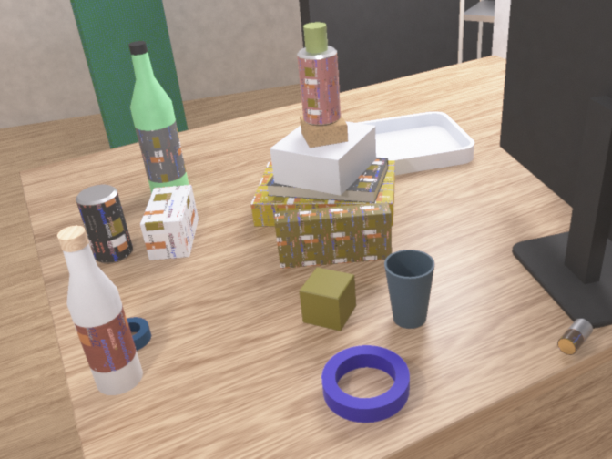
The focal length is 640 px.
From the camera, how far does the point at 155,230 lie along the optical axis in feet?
3.540

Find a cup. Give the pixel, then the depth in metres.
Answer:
(409, 289), 0.853 metres

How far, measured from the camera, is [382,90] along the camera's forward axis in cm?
171.6

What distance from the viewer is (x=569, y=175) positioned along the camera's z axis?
3.158ft

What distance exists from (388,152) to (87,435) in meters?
0.846

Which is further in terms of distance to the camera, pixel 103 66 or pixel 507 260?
pixel 103 66

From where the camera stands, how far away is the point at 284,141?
45.04 inches

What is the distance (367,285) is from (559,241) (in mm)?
327

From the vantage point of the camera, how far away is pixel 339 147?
1105 millimetres

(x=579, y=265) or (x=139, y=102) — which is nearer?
(x=579, y=265)

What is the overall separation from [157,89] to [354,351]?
25.35 inches

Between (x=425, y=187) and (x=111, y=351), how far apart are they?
2.244ft

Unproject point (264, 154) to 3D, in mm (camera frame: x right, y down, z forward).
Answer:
(-92, -167, 1435)

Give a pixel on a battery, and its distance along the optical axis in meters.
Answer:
[575, 336], 0.819 meters

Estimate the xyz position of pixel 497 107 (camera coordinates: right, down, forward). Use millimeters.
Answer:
(470, -300, 1555)

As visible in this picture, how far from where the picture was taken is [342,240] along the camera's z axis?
1.026 metres

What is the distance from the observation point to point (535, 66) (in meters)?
1.000

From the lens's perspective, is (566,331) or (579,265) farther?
(579,265)

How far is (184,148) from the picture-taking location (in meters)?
1.497

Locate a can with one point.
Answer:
[320, 86]
